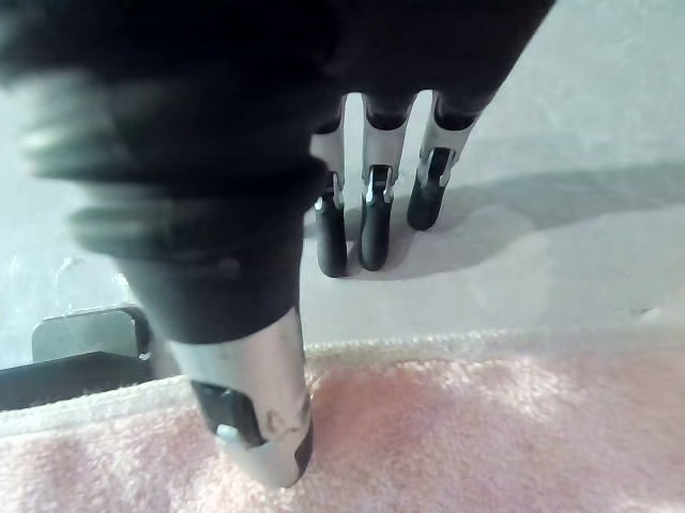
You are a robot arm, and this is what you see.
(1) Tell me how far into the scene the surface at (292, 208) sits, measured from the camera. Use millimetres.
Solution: 57 millimeters
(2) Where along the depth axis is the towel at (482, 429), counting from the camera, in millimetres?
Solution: 105 millimeters
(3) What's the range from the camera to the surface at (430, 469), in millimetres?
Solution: 98 millimeters
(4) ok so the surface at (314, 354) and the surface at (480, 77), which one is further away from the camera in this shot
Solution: the surface at (314, 354)
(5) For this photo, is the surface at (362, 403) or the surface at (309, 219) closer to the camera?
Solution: the surface at (362, 403)
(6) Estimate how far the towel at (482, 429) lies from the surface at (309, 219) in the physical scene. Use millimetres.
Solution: 99 millimeters
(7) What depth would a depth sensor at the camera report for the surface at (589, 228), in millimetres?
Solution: 127 millimeters
